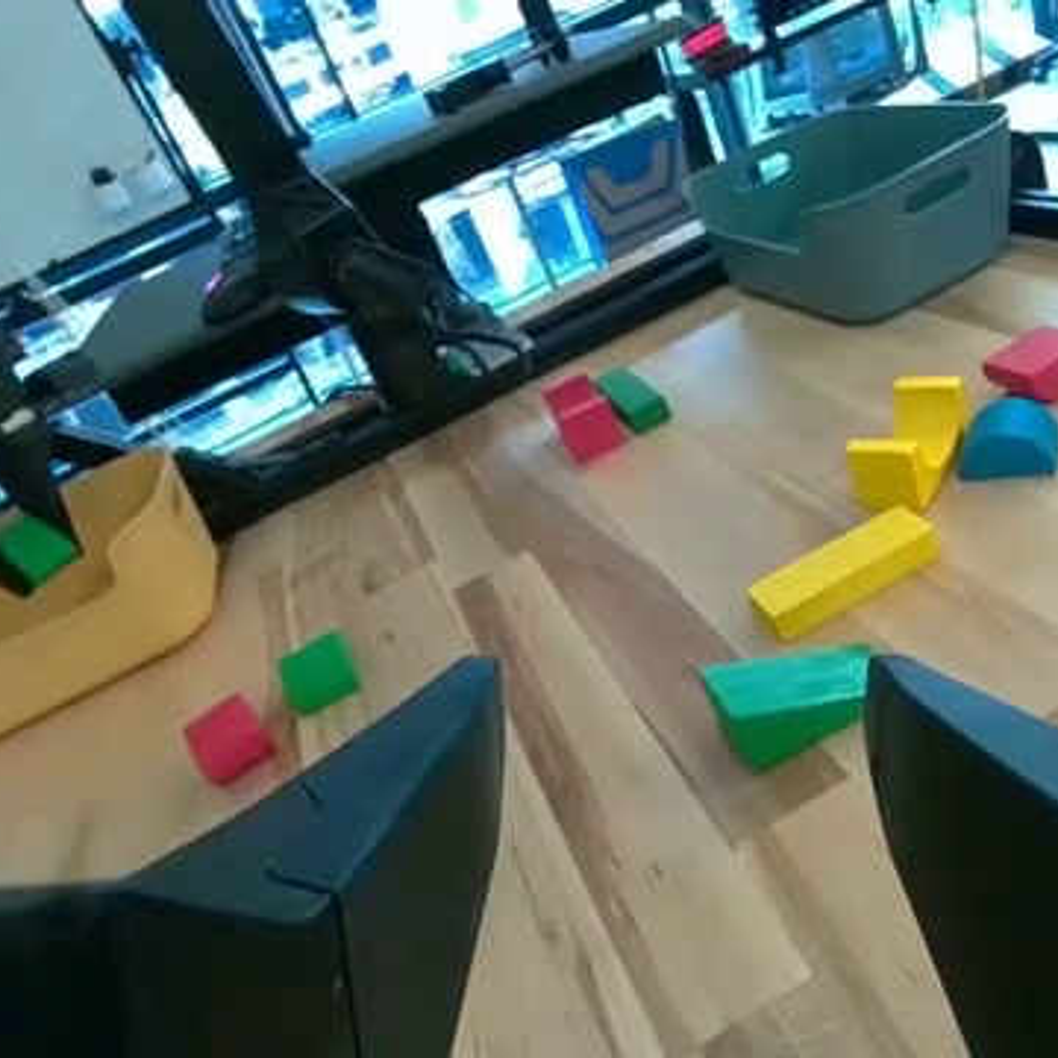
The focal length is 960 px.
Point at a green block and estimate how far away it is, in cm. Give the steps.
Location: (786, 700)
Endpoints: (785, 657), (799, 750)
Apparent span = sqrt((799 - 785)**2 + (750 - 657)**2) = 94 px
Actual span ~ 3.1 cm
Distance from the camera = focal length * actual span / apparent span = 960 * 3.1 / 94 = 31.7 cm
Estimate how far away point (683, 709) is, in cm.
34.9
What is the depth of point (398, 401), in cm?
67.7
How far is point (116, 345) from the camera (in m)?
1.060
